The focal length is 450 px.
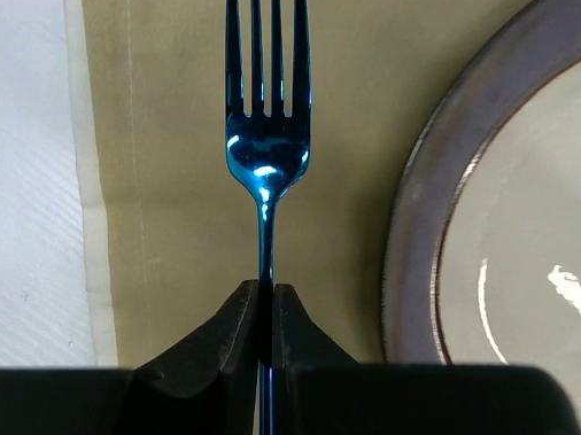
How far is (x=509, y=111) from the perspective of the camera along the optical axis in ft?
0.518

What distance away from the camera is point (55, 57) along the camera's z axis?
15.8 cm

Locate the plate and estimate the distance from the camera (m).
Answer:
(416, 188), 0.153 m

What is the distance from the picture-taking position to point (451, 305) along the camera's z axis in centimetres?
17.4

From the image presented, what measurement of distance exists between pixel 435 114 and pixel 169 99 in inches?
3.63

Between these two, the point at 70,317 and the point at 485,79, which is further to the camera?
the point at 70,317

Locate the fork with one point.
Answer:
(264,131)

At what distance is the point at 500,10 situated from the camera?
166 mm

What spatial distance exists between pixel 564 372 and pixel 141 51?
210 millimetres

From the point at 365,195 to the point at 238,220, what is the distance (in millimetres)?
50

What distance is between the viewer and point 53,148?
16.3 cm

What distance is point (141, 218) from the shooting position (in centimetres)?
16.8

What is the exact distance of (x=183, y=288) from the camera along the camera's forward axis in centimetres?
17.4

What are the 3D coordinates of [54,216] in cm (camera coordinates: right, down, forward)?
(-8.9, 0.0, 16.7)

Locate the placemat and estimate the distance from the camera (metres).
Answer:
(164,131), 0.164 metres

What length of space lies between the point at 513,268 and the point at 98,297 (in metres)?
0.163

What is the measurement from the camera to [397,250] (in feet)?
0.514

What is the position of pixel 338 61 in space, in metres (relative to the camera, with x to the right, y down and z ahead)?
(0.017, -0.056, 0.164)
